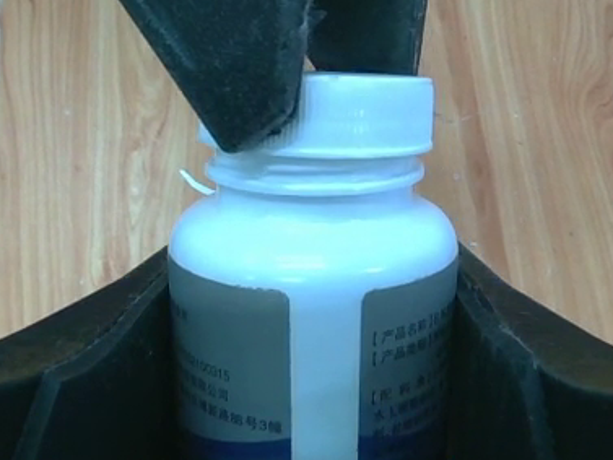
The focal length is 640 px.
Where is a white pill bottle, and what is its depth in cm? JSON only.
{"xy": [313, 270], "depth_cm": 8.9}
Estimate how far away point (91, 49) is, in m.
0.352
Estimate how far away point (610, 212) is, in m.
0.372
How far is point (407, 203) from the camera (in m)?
0.100
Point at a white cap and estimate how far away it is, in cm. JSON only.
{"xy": [353, 116], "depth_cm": 9.4}
